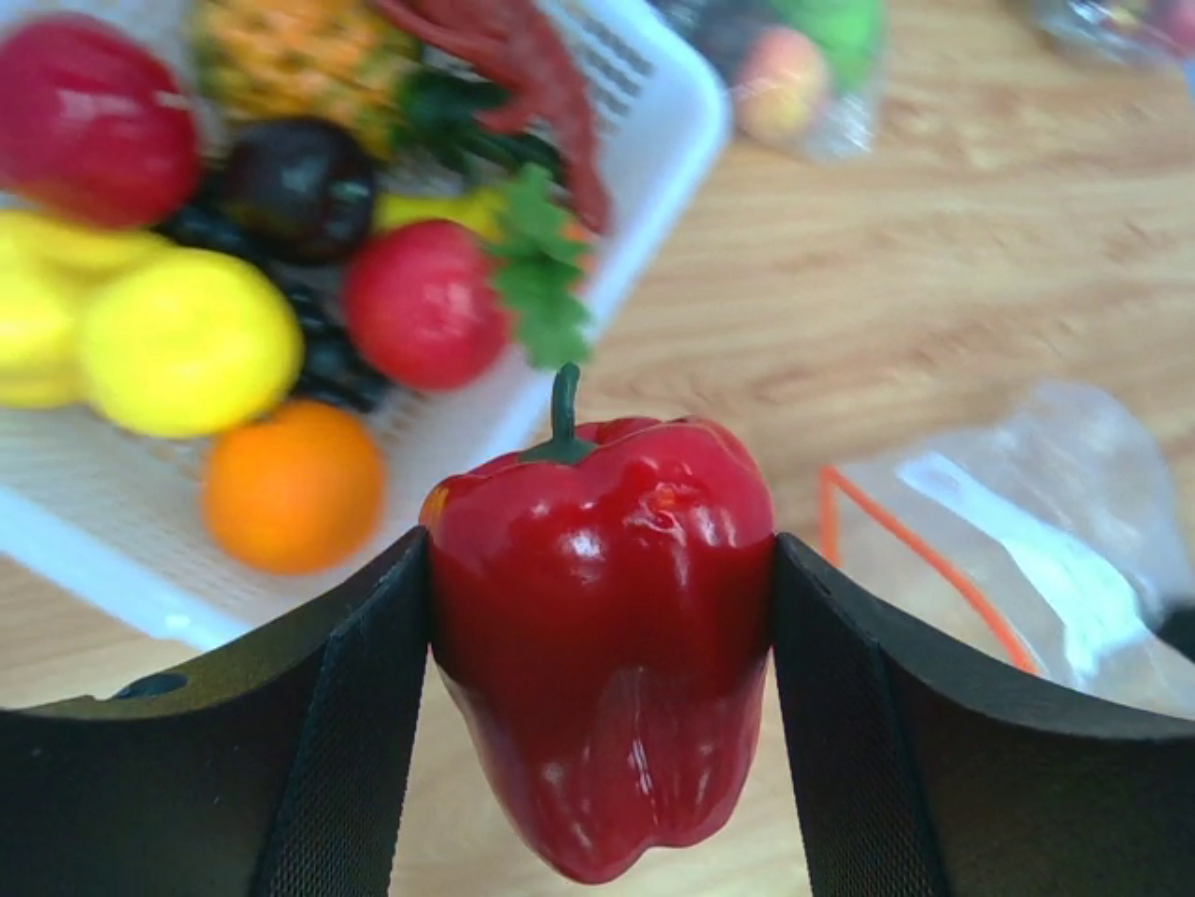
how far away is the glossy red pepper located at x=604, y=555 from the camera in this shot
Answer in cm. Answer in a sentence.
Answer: From the lens, the glossy red pepper located at x=604, y=555 is about 11.9 centimeters away.
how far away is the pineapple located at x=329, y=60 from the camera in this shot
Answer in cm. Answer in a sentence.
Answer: From the lens, the pineapple located at x=329, y=60 is about 31.0 centimeters away.
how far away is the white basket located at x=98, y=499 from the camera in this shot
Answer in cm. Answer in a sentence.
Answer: From the lens, the white basket located at x=98, y=499 is about 27.7 centimeters away.
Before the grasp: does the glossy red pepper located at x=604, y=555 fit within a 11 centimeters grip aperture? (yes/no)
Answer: yes
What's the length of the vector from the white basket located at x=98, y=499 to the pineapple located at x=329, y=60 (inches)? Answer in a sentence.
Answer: Between the white basket located at x=98, y=499 and the pineapple located at x=329, y=60, the distance is 8.0 inches.
